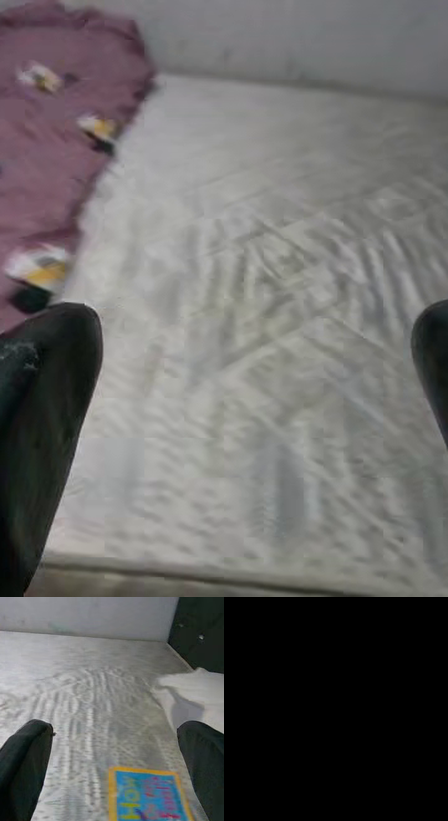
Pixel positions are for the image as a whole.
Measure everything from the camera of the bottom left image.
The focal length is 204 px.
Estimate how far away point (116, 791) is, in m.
0.495
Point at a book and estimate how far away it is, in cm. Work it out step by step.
Position in the image: (147, 806)
Endpoints: (109, 800), (188, 802)
Apparent span = √((188 − 109)² + (802 − 800)²) = 79 px
Physical span ≈ 19.4 cm
Distance from the camera = focal length × physical span ÷ apparent span = 204 × 19.4 ÷ 79 = 50.1 cm
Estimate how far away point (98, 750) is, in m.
0.602
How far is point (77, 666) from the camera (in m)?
1.054
